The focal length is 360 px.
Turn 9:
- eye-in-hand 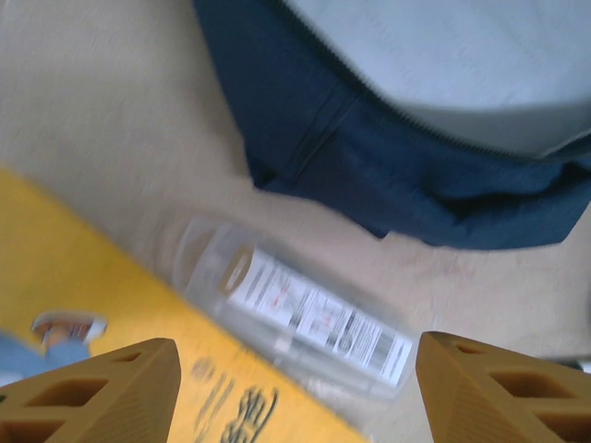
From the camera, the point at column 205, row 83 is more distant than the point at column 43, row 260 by 50 millimetres.
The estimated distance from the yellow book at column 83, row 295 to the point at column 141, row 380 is 75 millimetres.
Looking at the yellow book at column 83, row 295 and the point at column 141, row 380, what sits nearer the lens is the point at column 141, row 380.
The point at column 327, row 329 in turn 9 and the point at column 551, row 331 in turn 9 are 204 millimetres apart.
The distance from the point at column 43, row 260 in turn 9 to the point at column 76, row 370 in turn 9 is 70 millimetres.
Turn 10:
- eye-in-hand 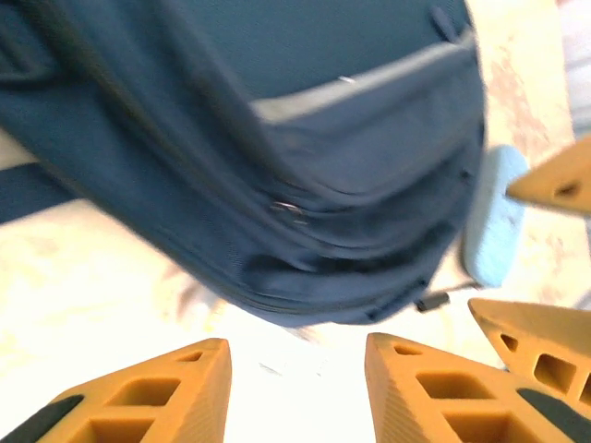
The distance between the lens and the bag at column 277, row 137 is 144 millimetres.
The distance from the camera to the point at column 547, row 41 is 519 millimetres.
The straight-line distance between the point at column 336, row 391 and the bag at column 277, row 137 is 216 millimetres.
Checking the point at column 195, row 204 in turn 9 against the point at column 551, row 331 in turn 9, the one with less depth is the point at column 195, row 204 in turn 9.
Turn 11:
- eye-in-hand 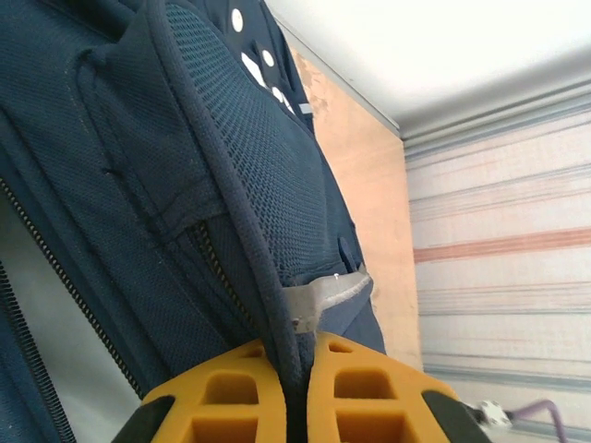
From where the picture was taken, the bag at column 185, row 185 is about 78 millimetres away.
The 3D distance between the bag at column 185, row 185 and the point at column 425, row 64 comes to 672 millimetres.
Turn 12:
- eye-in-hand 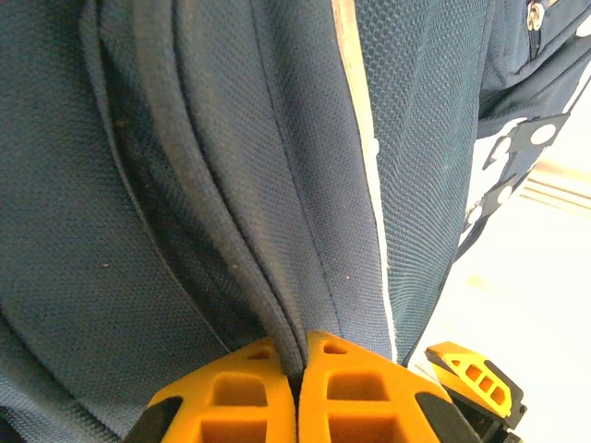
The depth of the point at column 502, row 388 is 257 millimetres.
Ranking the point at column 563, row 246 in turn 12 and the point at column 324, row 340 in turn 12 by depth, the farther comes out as the point at column 563, row 246 in turn 12.
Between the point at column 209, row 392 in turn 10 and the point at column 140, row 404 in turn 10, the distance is 14 millimetres.
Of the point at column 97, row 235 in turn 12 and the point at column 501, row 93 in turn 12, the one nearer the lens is the point at column 97, row 235 in turn 12.
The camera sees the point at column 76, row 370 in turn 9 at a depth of 74 millimetres.
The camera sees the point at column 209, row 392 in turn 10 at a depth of 74 millimetres.
